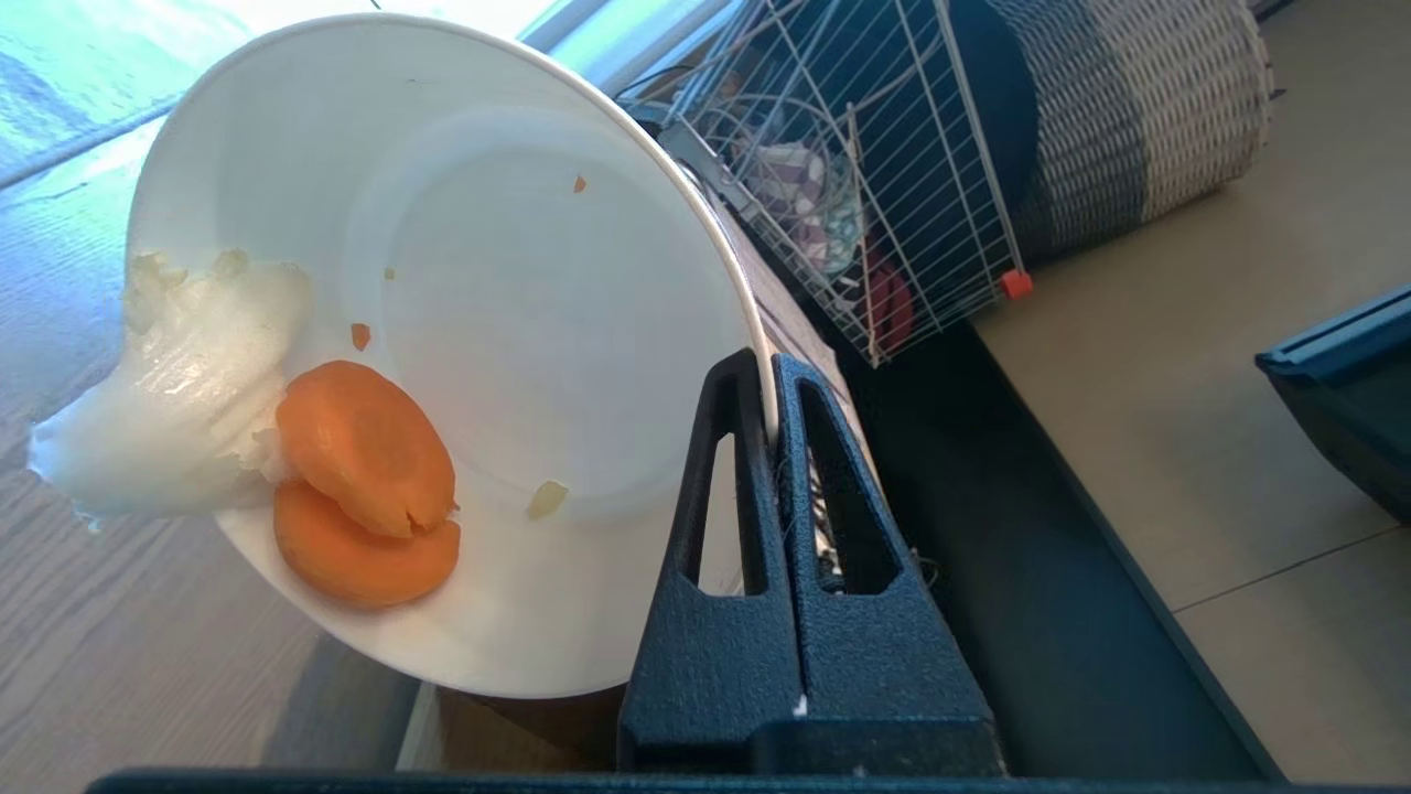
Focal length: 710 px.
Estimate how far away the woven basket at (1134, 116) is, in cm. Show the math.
Actual span ≈ 27.3 cm
Opposite edges: (1039, 127), (1269, 101)
Apparent span = √((1269 − 1039)² + (127 − 101)²) = 231 px
Depth = focal length × actual span ÷ apparent span = 710 × 27.3 ÷ 231 = 83.9 cm
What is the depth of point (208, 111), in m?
0.122
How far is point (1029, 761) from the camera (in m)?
0.682
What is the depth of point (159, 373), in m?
0.134
